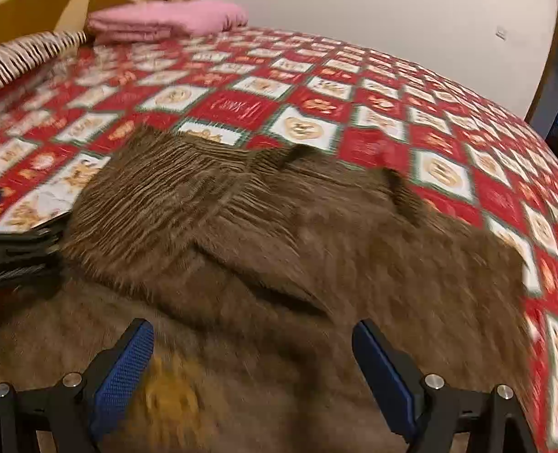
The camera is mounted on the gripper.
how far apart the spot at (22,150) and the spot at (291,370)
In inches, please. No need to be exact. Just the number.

17

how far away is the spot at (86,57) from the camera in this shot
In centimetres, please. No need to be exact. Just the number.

64

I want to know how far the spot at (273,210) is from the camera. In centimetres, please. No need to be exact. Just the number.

22

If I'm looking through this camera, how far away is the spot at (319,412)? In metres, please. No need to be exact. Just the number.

0.12

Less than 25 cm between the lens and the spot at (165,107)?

No.

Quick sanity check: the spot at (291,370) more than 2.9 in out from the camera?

Yes.

